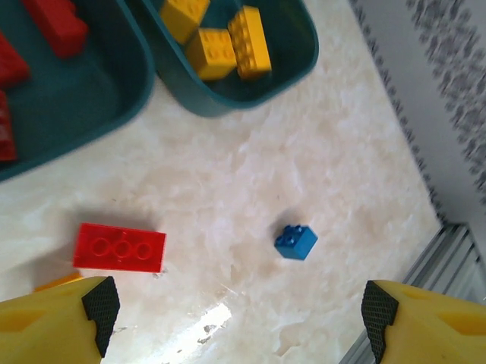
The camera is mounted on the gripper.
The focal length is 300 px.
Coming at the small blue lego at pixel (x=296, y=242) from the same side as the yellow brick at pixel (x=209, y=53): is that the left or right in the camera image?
left
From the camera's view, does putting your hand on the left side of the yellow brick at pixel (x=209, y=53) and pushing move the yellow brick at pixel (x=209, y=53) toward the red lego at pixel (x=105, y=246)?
no
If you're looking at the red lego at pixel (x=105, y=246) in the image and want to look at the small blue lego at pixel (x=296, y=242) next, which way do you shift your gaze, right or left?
right
